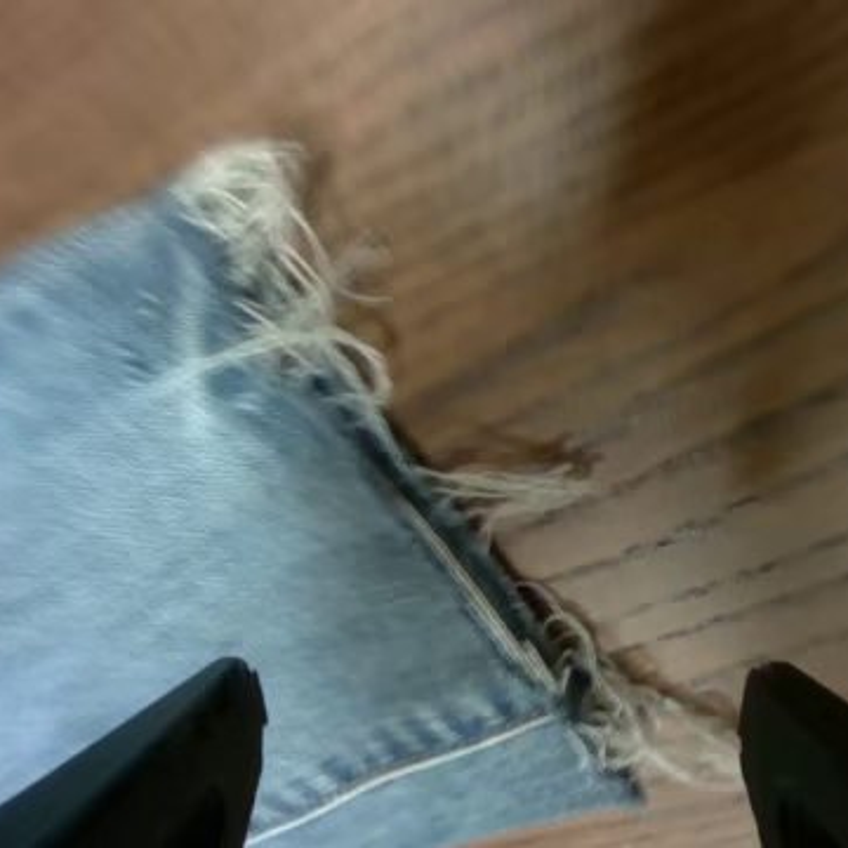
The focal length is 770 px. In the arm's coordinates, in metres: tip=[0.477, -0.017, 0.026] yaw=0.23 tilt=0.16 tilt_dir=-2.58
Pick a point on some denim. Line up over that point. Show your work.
Denim: at (69, 514)
Where the gripper would land: (529, 543)
Error right in the image ≈ -0.084 m
Error up in the image ≈ -0.004 m
Image right, in the arm's axes = (cos(yaw), sin(yaw)) = (cos(0.23), sin(0.23)) = (0.974, 0.228)
Image up, in the arm's axes = (-sin(yaw), cos(yaw)) = (-0.228, 0.974)
Move = error right · image right + error up · image up = -0.084 · (0.974, 0.228) + (-0.004) · (-0.228, 0.974) = (-0.081, -0.023) m
Goal = tip + move = (0.477, -0.017) + (-0.081, -0.023) = (0.396, -0.040) m
Distance to move = √((-0.081)² + (-0.023)²) = 0.084 m
Already lined up (within 0.02 m)? 0.084 ≥ 0.02, so no
